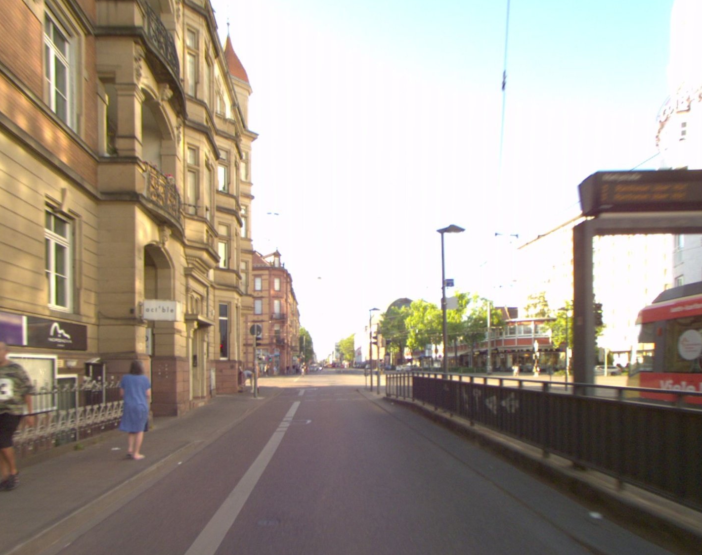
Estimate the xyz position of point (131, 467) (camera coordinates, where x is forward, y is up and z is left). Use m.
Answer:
(6.38, -2.91, 3.44)

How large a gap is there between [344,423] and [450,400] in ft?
11.5

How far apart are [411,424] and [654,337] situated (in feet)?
21.0

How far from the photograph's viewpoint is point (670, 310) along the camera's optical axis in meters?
11.1

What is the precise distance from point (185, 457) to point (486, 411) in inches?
214

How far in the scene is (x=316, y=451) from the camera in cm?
802

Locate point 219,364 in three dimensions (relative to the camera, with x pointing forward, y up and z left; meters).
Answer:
(21.90, -4.36, 6.67)

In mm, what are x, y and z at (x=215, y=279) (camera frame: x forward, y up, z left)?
(22659, -145, 6872)

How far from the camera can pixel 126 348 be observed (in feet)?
33.6

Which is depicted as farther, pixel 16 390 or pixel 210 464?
pixel 210 464

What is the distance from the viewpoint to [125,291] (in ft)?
34.3

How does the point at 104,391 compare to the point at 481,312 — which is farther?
the point at 481,312

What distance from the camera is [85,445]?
904 centimetres

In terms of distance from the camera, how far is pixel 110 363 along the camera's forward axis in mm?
10068

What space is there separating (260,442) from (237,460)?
66.9 inches

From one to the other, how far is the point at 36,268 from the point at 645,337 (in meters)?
14.2

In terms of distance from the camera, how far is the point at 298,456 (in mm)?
7726

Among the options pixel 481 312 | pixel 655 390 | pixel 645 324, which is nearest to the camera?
pixel 655 390

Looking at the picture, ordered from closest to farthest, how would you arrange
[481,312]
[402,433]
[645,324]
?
[402,433] < [645,324] < [481,312]

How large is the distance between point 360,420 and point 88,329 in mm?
7363

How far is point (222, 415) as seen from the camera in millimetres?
14048

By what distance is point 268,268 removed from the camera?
2766 inches

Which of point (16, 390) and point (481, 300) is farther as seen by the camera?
point (481, 300)
